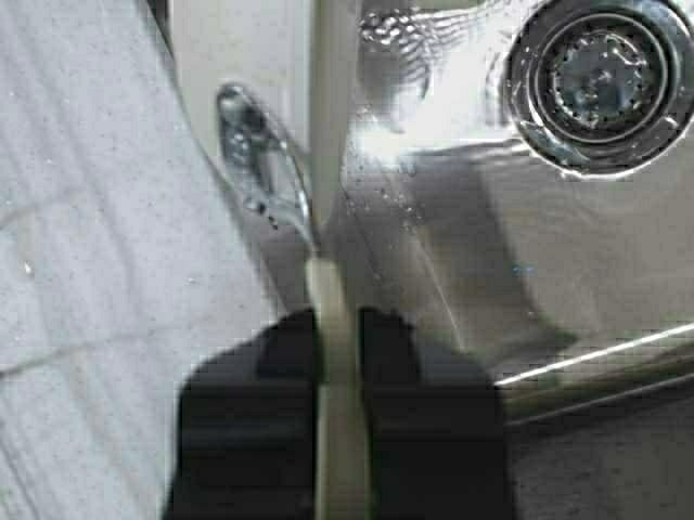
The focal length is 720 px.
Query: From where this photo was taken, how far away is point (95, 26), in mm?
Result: 359 mm
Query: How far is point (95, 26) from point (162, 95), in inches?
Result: 1.9 in
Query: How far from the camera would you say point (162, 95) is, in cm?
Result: 35.7 cm
